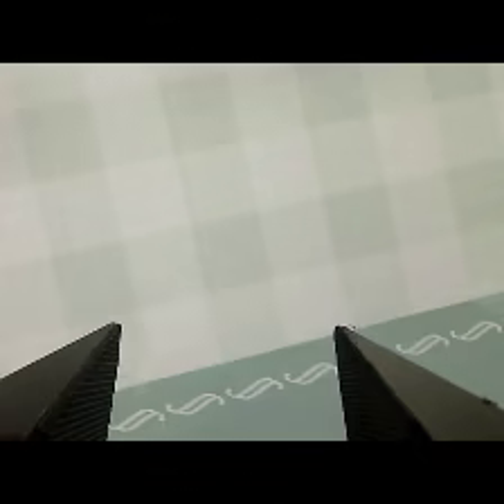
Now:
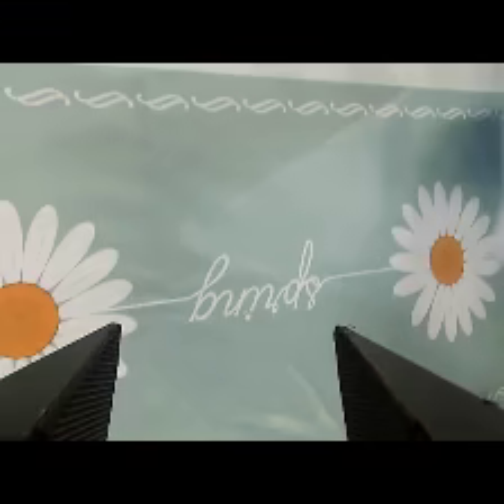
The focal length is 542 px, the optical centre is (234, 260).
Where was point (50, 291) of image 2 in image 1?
out of view
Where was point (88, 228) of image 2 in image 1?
out of view
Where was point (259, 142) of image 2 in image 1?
hidden
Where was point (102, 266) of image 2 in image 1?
out of view
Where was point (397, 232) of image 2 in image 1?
out of view
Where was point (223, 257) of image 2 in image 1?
out of view
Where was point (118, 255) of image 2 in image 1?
out of view
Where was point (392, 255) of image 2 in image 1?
out of view
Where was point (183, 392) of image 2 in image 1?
out of view
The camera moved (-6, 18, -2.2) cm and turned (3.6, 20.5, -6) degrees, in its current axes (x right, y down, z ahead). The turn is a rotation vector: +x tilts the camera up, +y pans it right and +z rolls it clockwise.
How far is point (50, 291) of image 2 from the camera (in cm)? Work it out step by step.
Match in image 1: out of view, so can't triangulate
Estimated depth ≈ 28.0 cm
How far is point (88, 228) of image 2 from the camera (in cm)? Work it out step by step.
Match in image 1: out of view, so can't triangulate
Estimated depth ≈ 29.2 cm
